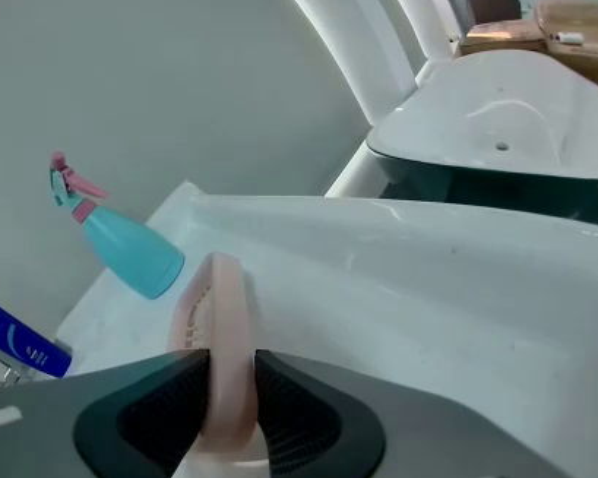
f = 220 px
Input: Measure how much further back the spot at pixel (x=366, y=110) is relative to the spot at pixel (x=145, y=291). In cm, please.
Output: 64.2 cm
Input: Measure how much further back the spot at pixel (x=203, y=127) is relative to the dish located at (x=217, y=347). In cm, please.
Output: 38.2 cm
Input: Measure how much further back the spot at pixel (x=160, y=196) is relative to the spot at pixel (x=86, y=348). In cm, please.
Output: 21.3 cm
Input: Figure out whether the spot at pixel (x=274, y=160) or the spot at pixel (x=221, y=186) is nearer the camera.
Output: the spot at pixel (x=221, y=186)
